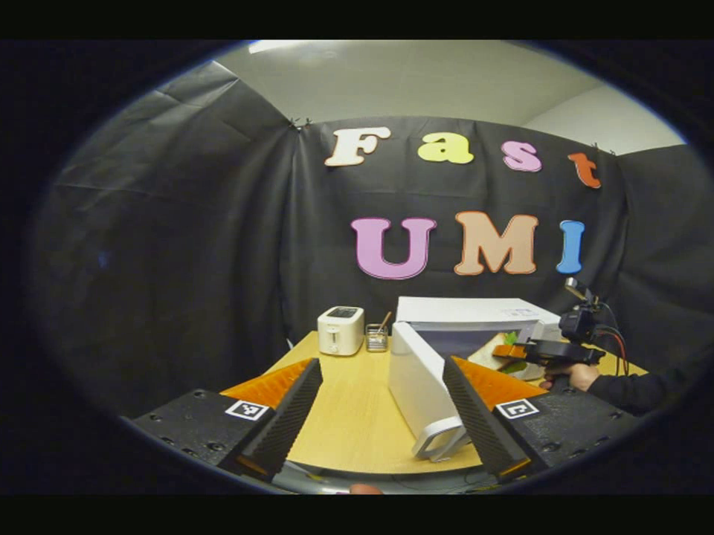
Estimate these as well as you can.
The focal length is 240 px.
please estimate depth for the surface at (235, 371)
29.0 in

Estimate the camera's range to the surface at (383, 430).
15.1 in

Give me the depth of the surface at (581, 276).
27.3 in

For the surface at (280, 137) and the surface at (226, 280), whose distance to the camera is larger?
the surface at (280, 137)

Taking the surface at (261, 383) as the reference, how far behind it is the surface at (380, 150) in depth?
28.6 in

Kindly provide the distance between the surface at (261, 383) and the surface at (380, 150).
37.2 in

